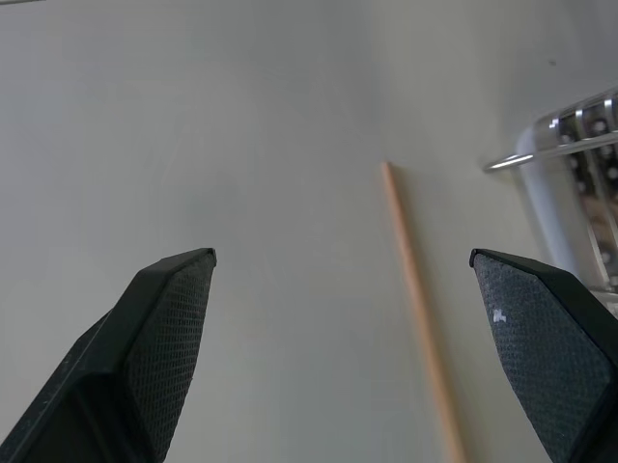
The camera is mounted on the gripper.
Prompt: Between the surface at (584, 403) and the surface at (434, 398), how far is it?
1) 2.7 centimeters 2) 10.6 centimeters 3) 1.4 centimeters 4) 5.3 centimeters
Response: 2)

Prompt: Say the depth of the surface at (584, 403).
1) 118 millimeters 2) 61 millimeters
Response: 2)

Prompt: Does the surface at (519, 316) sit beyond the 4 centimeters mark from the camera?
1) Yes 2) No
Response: 1)

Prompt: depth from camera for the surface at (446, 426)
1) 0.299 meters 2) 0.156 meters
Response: 2)

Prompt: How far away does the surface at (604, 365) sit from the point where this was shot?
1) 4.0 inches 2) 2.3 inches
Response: 2)

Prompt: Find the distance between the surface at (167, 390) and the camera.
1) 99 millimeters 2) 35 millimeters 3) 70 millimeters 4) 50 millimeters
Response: 3)

